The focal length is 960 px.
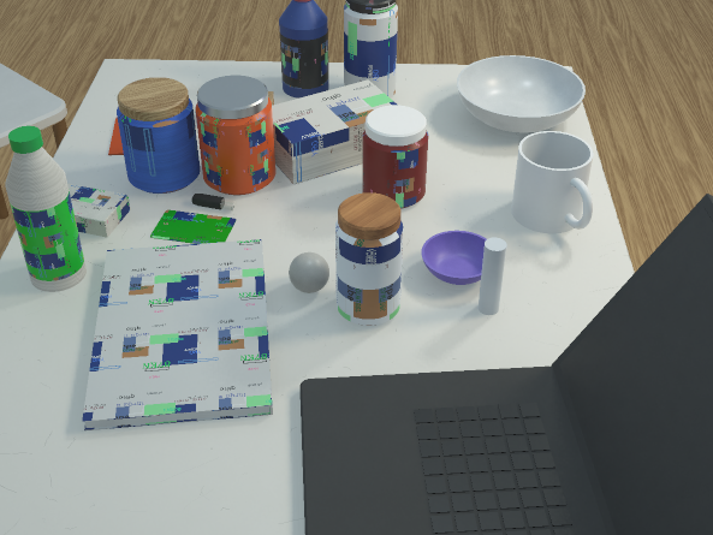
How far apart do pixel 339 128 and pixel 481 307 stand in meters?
0.31

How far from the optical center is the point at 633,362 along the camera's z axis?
31.77 inches

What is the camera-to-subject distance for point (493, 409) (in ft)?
2.84

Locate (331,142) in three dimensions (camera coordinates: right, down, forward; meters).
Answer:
(-0.030, -0.150, 1.154)

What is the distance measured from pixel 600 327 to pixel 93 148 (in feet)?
2.28

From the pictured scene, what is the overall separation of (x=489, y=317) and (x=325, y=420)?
220mm

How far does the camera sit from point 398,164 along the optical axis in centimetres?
107.8

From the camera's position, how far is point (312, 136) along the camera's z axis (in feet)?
3.73

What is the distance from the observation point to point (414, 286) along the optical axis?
101.7 centimetres

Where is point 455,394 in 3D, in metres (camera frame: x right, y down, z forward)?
(0.090, 0.116, 0.881)

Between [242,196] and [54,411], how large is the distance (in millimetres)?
367

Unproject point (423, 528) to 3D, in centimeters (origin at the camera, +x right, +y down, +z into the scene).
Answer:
(5.3, 20.7, 77.1)

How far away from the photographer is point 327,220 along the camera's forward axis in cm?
110.7

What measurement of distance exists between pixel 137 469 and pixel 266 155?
0.43 metres

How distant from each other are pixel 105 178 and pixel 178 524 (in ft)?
1.72

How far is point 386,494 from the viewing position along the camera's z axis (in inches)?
31.33

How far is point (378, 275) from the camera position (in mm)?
923

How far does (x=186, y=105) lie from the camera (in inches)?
43.54
